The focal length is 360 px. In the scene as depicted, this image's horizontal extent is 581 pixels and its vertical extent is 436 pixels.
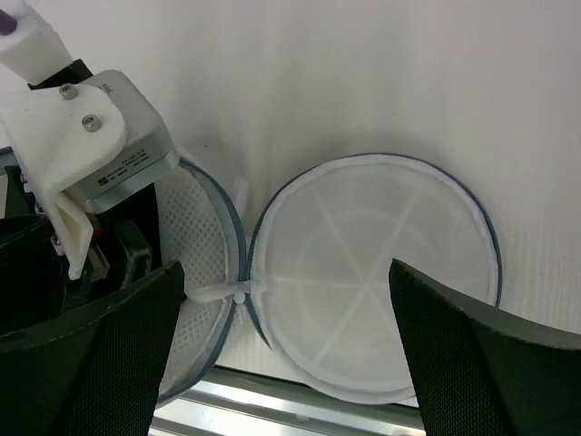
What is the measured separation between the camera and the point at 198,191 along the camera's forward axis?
0.231 m

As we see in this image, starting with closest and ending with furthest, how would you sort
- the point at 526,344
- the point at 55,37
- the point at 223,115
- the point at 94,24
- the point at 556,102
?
the point at 526,344
the point at 55,37
the point at 556,102
the point at 223,115
the point at 94,24

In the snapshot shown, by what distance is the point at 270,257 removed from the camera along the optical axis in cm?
24.7

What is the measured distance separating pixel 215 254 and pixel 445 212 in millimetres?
151

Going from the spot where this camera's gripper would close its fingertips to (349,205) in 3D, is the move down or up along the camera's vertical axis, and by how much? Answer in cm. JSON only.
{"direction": "up", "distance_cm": 2.9}

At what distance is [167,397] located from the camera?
0.769ft

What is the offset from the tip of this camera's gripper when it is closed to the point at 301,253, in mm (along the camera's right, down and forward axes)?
(11, 3, 96)

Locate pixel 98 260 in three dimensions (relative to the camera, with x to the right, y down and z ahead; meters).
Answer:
(-0.087, 0.019, 0.162)

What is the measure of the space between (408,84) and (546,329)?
0.188 m

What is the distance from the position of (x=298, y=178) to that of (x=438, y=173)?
0.091 metres

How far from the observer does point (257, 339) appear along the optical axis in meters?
0.263

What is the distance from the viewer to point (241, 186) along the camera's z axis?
0.263 m

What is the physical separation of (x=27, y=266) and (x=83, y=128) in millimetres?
71

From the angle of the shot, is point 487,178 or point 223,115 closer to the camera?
point 487,178

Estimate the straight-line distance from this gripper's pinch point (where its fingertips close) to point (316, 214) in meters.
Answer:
0.097

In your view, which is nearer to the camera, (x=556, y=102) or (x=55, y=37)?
(x=55, y=37)

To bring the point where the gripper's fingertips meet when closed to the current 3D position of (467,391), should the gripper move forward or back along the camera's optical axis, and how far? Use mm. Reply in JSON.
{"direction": "back", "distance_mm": 64}

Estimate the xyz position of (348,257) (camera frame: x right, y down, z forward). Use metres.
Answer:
(0.040, 0.026, 0.237)

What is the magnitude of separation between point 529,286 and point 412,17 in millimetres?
184

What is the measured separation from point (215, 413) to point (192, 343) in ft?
0.255

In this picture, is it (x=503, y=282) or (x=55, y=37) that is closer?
(x=55, y=37)

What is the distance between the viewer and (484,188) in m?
0.219

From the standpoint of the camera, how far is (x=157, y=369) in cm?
12.0

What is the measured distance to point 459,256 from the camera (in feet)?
0.730

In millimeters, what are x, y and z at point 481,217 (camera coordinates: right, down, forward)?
(119, -1, 218)

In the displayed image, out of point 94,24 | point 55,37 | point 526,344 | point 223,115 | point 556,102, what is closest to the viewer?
point 526,344

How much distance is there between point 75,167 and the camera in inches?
4.93
